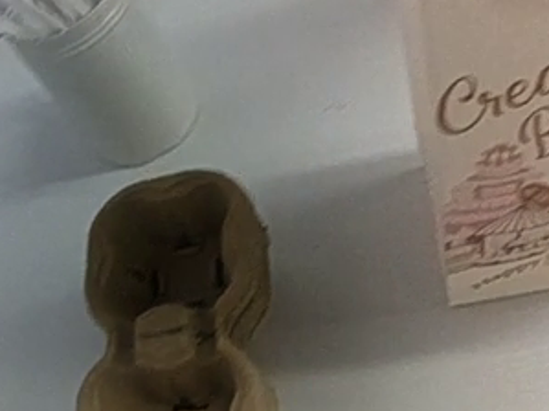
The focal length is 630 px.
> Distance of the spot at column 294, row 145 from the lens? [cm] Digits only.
49.0
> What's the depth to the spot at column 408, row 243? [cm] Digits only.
41.9
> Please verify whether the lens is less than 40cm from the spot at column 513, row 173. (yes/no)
Yes
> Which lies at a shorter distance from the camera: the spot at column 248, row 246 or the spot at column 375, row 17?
spot at column 248, row 246
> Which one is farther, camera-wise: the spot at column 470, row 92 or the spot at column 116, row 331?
spot at column 116, row 331
